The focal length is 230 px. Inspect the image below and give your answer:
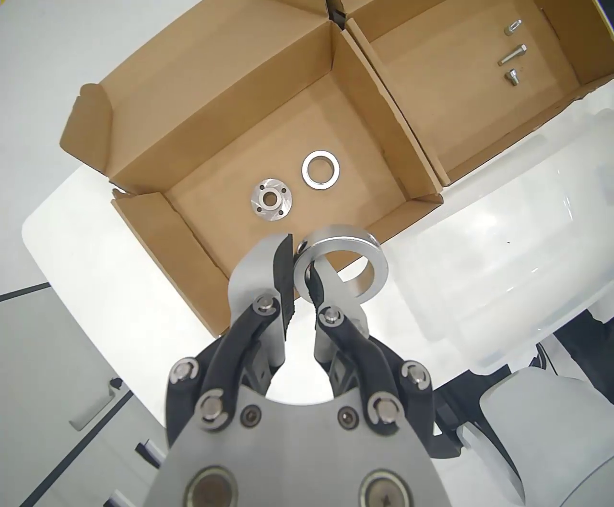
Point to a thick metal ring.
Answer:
(343, 261)

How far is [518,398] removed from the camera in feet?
1.223

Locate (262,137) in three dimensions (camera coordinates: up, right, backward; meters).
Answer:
(0.162, -0.051, -0.308)

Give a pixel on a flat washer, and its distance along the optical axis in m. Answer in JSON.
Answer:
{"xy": [321, 170], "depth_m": 0.312}

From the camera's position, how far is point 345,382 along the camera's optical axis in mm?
79

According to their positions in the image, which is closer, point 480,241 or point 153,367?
point 480,241

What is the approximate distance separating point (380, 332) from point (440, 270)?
12.8cm

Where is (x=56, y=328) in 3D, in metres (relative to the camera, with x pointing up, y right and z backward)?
(-0.178, -0.603, -0.526)

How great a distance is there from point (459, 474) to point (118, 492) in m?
1.645

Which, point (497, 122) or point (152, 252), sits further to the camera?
point (497, 122)

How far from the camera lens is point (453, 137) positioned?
305mm

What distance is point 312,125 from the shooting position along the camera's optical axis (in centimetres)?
30.5

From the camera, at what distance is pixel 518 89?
29.2cm

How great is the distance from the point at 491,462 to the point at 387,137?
0.558m

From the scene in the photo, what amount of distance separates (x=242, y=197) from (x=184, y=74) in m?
0.176

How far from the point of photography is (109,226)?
1.085ft

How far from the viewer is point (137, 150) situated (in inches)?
10.11

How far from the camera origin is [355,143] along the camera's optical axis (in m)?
0.307

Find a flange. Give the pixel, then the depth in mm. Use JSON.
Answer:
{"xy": [272, 200], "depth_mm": 317}

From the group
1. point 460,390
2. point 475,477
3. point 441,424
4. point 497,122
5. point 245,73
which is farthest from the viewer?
point 475,477
